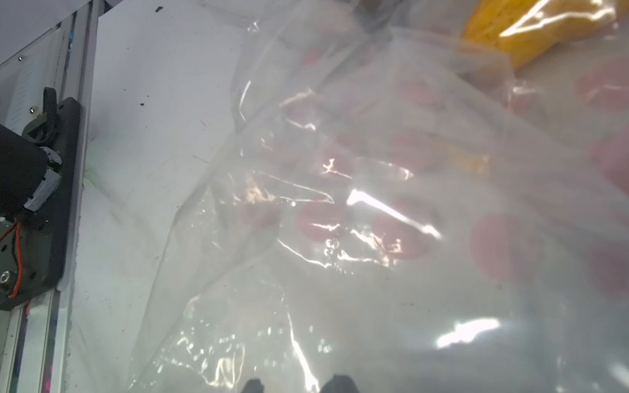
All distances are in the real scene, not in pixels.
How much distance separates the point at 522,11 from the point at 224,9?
25.9cm

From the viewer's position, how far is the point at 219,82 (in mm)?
253

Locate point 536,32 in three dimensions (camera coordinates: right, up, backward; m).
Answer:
(0.090, 0.061, -0.135)

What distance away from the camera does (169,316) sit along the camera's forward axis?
167mm

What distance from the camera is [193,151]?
0.23 meters

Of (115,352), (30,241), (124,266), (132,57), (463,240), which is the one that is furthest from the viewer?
(132,57)

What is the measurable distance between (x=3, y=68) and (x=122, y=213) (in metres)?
0.44

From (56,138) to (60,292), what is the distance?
0.15 meters

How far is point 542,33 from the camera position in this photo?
135mm

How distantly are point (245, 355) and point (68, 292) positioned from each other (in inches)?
6.33

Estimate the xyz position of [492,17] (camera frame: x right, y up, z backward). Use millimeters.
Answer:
(74, 69, -138)

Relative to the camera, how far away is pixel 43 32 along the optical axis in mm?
451

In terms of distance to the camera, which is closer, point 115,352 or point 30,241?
point 115,352

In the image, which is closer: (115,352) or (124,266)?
(115,352)

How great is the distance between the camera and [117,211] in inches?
8.78

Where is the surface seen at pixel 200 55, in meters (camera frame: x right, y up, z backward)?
(-0.104, 0.118, -0.281)

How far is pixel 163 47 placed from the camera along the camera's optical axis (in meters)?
0.31

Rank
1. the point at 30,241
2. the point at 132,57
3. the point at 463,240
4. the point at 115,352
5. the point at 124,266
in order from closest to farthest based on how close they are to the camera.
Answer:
1. the point at 463,240
2. the point at 115,352
3. the point at 124,266
4. the point at 30,241
5. the point at 132,57

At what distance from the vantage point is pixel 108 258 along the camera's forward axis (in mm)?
204

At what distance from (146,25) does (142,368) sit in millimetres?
343

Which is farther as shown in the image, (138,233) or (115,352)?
(138,233)

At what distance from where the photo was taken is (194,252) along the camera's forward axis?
7.14 inches

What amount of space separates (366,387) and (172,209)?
16.3 cm
